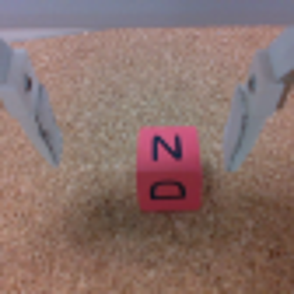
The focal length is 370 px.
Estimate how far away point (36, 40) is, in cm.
37.7
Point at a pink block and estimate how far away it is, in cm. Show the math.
Position in the image: (169, 166)
Opposite edges: (169, 127), (169, 208)
Size in the image = 208 − 127 = 81 px
True size ≈ 4.6 cm
Depth = focal length × true size / size in the image = 370 × 4.6 / 81 = 21.0 cm
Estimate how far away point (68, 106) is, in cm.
29.4
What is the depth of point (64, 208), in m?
0.221
